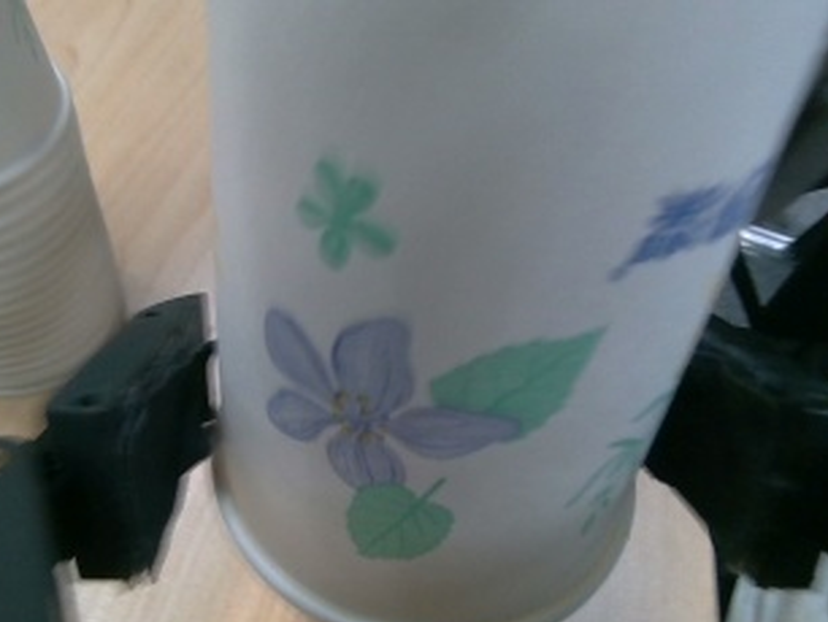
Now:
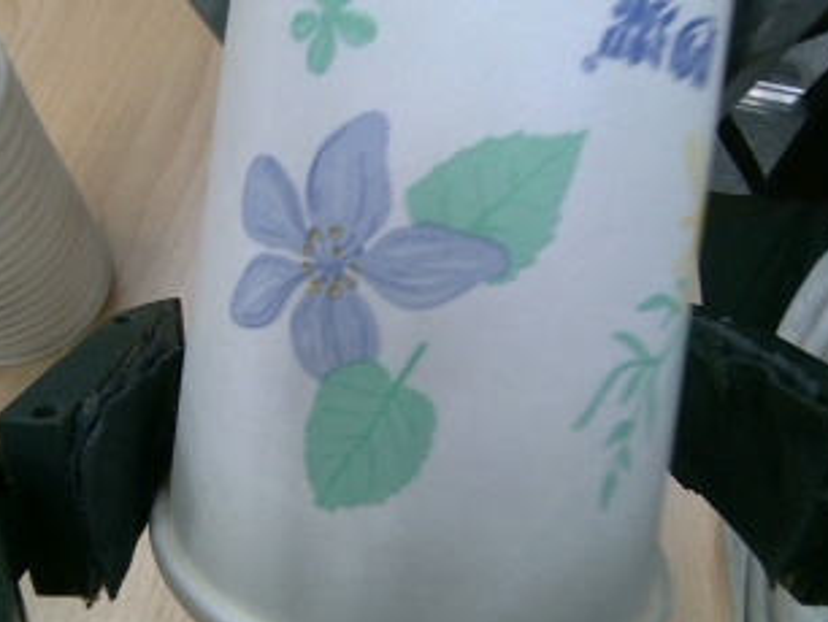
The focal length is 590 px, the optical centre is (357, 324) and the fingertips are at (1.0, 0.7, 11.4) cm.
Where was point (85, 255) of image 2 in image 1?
[100, 296]
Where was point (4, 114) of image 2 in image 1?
[57, 150]
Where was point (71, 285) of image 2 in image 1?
[81, 324]
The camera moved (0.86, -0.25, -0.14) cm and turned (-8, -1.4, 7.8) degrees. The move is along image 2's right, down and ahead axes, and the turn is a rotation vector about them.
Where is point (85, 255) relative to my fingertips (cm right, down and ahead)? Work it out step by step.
Match in image 1: (100, 296)
Lens distortion: small
With the camera's turn undone = (100, 296) rotated by (8, 1.4, -7.8) degrees = (107, 248)
Disparity in x = 107 − 85 = 22 px
Pixels from centre = 107 − 357 = -250 px
Depth = (focal length × move right − pixels from centre × move ahead) ÷ disparity = (590 × 0.86 − (-250) × (-0.14)) ÷ 22 = (507.4 − 35) ÷ 22 = 472.4 ÷ 22 = 21.5 cm
Right of the camera = (x − centre x) × depth ÷ focal length = (85 − 357) × 21.5 ÷ 590 = -9.9 cm
Down from the camera = (y − centre y) × depth ÷ focal length = (255 − 324) × 21.5 ÷ 590 = -2.5 cm
Offset = (right, down, depth) − fingertips = (-9.9, -2.5, 21.5) − (1.0, 0.7, 11.4) = (-10.9, -3.2, 10.1) cm
Between the fingers? no
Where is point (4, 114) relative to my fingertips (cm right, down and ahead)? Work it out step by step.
Match in image 1: (57, 150)
Lens distortion: small
With the camera's turn undone = (57, 150) rotated by (8, 1.4, -7.8) degrees = (34, 103)
Disparity in x = 34 − 4 = 30 px
Pixels from centre = 34 − 357 = -323 px
Depth = (focal length × move right − pixels from centre × move ahead) ÷ disparity = (590 × 0.86 − (-323) × (-0.14)) ÷ 30 = (507.4 − 45.22) ÷ 30 = 462.18 ÷ 30 = 15.4 cm
Right of the camera = (x − centre x) × depth ÷ focal length = (4 − 357) × 15.4 ÷ 590 = -9.2 cm
Down from the camera = (y − centre y) × depth ÷ focal length = (114 − 324) × 15.4 ÷ 590 = -5.5 cm
Offset = (right, down, depth) − fingertips = (-9.2, -5.5, 15.4) − (1.0, 0.7, 11.4) = (-10.2, -6.2, 4.0) cm
Between the fingers? no
